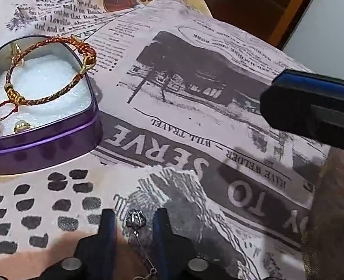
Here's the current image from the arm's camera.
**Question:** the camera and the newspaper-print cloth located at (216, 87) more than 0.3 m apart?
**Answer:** no

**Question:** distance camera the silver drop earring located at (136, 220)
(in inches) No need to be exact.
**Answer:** 5 in or so.

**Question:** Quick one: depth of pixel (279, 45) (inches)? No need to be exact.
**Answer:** Approximately 44 in.

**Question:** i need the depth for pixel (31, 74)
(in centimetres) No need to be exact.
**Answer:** It's roughly 15 cm from the lens.

